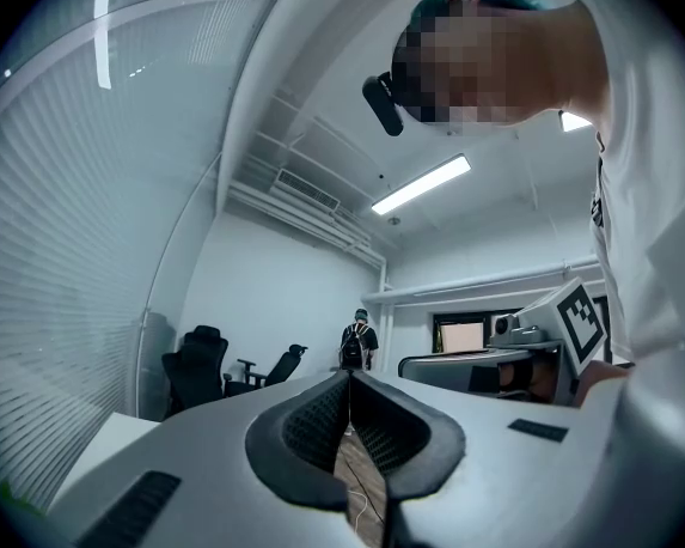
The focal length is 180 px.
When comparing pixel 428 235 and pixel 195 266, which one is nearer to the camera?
pixel 195 266

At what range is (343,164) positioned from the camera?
2338mm

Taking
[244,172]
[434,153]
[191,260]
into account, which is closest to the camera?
[191,260]

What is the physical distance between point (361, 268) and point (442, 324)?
188.3 cm

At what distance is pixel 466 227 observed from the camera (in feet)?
8.407

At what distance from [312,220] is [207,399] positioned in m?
2.399

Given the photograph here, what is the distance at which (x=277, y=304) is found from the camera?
2.497 metres

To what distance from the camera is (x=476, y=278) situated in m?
1.904

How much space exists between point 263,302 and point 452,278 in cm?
284.4

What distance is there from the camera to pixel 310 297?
2.825 m

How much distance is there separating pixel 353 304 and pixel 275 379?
1.888 m

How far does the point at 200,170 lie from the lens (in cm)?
92.1

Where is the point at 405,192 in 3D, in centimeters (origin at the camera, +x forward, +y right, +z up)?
(189.2, 71.6, 94.2)

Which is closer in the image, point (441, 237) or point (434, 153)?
point (434, 153)

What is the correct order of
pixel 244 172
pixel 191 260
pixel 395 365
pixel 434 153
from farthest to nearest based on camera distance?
pixel 395 365
pixel 244 172
pixel 434 153
pixel 191 260

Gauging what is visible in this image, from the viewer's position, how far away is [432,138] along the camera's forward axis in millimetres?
1709

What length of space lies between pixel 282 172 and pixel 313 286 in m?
1.728

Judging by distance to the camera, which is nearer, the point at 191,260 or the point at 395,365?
the point at 191,260

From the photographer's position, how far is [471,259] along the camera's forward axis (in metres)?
2.373

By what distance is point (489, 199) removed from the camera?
7.053 feet

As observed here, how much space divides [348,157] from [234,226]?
6.078 feet

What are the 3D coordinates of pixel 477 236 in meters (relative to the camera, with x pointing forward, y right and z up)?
(2.383, 2.101, 0.611)

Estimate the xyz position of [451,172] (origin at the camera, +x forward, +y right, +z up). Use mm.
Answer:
(1500, 1073, 1021)
